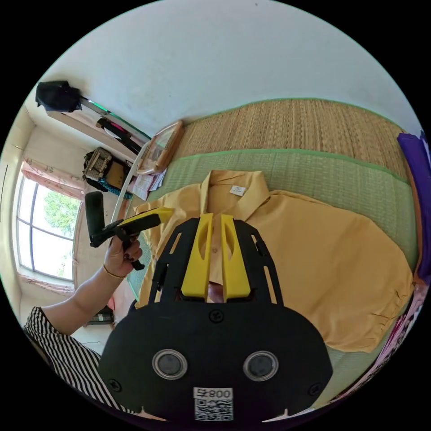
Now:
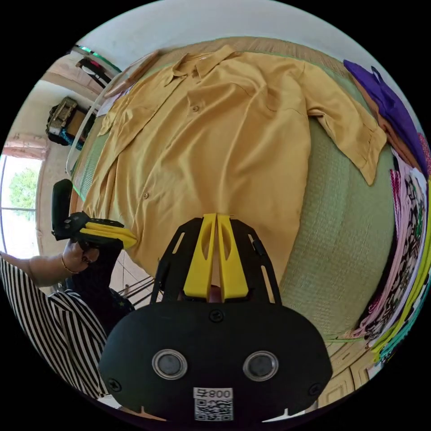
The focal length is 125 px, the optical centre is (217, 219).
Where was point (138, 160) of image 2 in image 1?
hidden
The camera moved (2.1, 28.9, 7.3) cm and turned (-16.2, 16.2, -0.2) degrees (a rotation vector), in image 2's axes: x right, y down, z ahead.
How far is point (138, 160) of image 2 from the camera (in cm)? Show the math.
Same point in image 1: hidden, so can't triangulate
Estimated depth ~ 22.6 cm
